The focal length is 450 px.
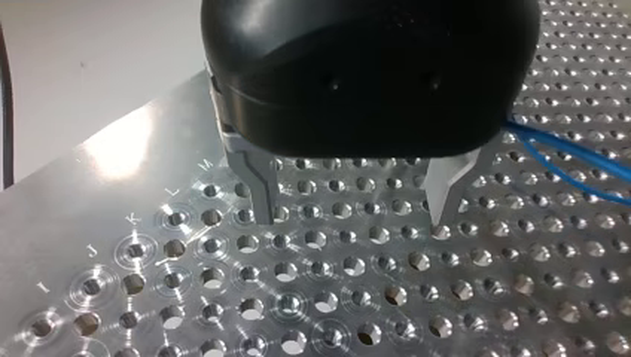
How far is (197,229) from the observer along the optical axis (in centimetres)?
18.8

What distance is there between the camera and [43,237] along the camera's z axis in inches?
6.97

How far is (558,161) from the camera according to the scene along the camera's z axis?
240mm

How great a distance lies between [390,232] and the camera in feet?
0.65

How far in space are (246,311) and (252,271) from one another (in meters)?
0.02

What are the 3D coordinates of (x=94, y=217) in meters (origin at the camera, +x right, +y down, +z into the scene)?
(-0.092, 0.010, 0.185)

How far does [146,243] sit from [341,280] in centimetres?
7.9

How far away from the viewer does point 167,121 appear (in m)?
0.22

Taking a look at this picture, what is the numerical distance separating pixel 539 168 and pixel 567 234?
40mm

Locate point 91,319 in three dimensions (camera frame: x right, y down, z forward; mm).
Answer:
(-81, 45, 160)

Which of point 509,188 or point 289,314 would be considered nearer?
point 289,314

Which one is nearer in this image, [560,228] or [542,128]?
[560,228]

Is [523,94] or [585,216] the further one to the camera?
[523,94]

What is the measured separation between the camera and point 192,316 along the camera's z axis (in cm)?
16.6

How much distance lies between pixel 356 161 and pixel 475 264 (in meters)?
0.07

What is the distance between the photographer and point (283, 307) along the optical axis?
0.565ft

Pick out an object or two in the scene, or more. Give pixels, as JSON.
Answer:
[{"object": "blue cable", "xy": [572, 149]}]

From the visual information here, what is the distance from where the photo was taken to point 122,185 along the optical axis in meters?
0.20
